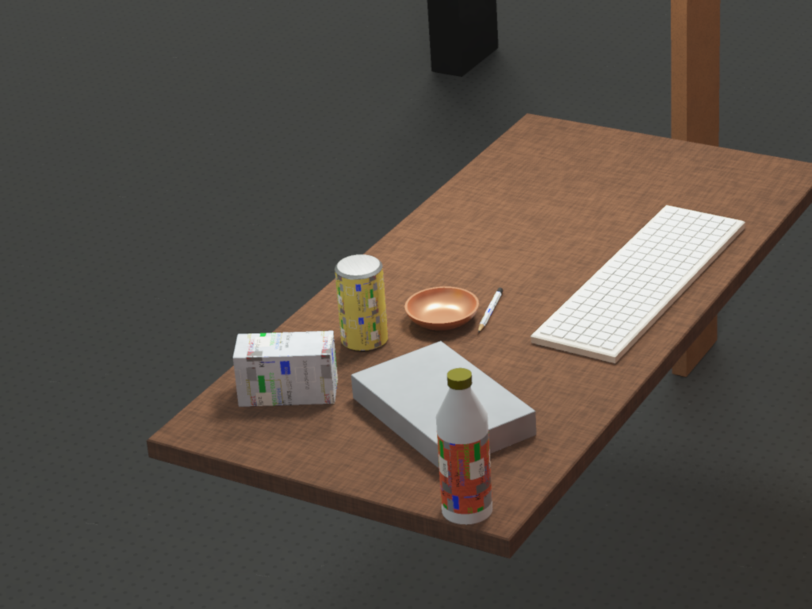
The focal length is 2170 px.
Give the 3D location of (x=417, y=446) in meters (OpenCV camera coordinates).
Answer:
(0.015, 0.183, 2.786)

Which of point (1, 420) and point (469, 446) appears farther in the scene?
point (1, 420)

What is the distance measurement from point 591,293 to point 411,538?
1.02 meters

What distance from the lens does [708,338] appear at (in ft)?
14.63

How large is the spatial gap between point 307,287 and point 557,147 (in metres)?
1.37

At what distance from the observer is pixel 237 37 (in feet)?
20.07

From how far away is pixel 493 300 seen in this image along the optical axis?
310.5cm

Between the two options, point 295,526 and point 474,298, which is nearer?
point 474,298

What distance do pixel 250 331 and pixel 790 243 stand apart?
1.23 metres

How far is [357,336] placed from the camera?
3001 millimetres

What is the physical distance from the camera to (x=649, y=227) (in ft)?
10.66

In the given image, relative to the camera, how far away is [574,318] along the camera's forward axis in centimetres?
302.7

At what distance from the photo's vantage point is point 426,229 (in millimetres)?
3325

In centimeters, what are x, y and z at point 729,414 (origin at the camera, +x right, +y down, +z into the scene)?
(63.4, 21.6, 426.4)

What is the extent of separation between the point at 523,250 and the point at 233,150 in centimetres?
232.5

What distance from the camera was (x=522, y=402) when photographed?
2.81 m

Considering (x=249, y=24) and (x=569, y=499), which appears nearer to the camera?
(x=569, y=499)
